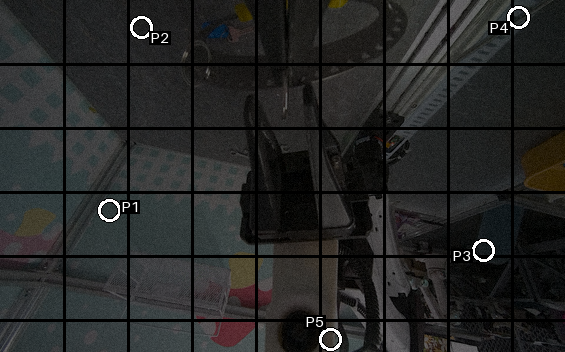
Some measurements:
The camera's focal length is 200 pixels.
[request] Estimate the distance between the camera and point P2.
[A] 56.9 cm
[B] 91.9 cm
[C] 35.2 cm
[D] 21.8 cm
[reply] C
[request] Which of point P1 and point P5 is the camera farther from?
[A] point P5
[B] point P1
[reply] B
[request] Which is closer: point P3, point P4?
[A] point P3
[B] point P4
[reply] B
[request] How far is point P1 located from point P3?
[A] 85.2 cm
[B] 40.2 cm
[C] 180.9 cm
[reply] C
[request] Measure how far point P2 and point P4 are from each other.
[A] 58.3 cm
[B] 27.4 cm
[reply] A
